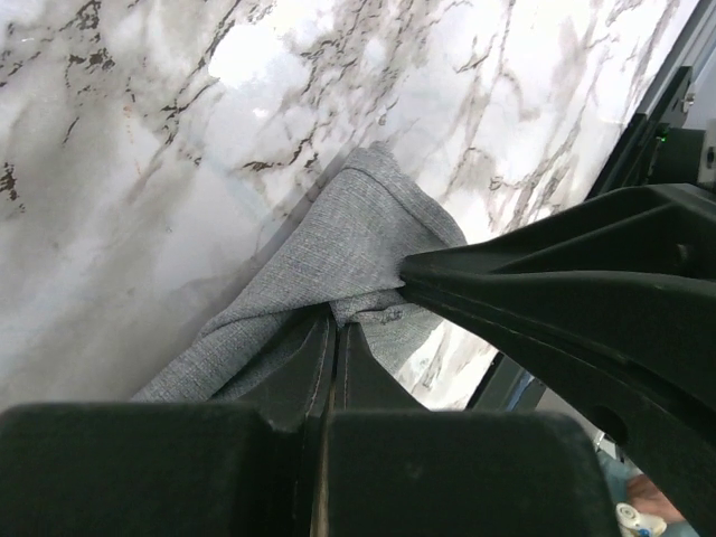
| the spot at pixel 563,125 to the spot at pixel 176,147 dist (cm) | 25.6 |
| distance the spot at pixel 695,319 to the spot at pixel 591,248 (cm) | 5.0 |
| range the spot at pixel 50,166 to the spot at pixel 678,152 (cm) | 47.3 |
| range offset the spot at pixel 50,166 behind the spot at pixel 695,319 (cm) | 3.1 |
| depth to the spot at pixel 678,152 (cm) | 39.4 |
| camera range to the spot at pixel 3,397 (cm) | 10.8 |
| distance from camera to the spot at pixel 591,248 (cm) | 11.7 |
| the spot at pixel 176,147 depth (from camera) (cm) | 11.9 |
